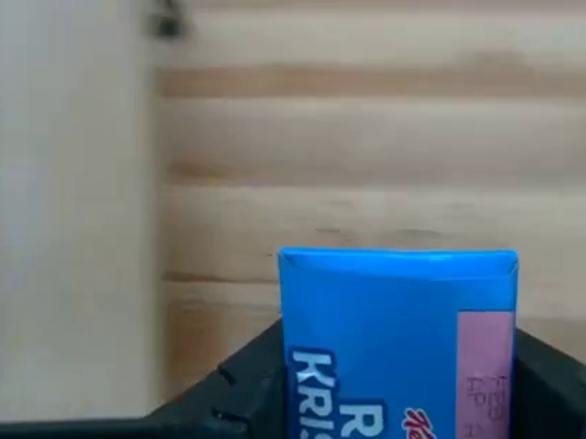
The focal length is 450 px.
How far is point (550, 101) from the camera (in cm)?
21.9
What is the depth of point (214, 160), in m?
0.225
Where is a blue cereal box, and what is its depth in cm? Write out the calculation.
Position in the image: (400, 315)
Edge pixels: (288, 376), (509, 376)
Size in pixels = 509 − 288 = 221 px
Actual size ≈ 3.8 cm
Distance = focal length × actual size ÷ size in pixels = 450 × 3.8 ÷ 221 = 7.7 cm
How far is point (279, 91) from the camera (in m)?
0.225
